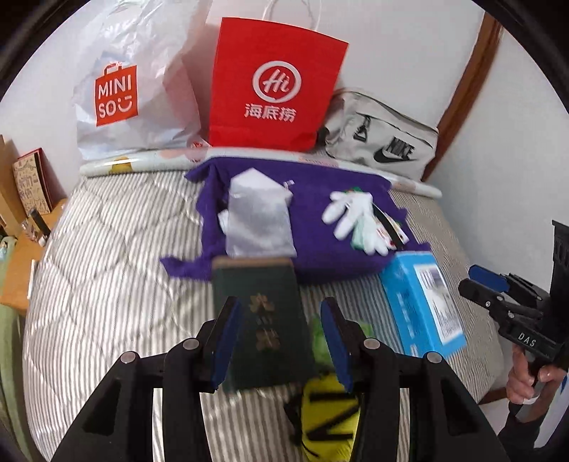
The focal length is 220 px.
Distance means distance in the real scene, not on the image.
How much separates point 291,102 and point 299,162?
124 millimetres

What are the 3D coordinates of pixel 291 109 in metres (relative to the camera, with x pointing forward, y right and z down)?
(0.359, 0.021, -0.262)

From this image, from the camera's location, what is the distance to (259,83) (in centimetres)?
30.5

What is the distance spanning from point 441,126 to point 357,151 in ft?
1.48

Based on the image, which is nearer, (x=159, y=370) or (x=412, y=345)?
(x=159, y=370)

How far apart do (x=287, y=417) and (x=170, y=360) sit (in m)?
0.18

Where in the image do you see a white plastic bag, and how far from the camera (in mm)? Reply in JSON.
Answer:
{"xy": [135, 92], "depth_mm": 211}

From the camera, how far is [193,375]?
0.06 m

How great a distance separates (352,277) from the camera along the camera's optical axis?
0.29 metres

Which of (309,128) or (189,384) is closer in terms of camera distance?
(189,384)

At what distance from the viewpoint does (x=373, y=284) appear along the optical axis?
0.30m

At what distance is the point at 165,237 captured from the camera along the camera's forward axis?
0.867ft

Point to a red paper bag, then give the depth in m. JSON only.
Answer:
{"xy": [274, 85], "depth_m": 0.312}

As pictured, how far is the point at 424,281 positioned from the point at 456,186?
56.7 centimetres

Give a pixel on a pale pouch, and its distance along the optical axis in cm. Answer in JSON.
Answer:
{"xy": [258, 220], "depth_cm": 28.1}

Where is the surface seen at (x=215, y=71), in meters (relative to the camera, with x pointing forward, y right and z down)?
(0.269, -0.111, -0.297)

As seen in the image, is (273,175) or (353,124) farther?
(353,124)

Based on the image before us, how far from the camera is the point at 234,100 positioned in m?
0.33

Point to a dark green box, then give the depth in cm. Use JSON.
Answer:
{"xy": [260, 313], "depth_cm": 17.4}

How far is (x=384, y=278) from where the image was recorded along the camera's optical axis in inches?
11.48

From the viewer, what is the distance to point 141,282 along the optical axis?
220 mm
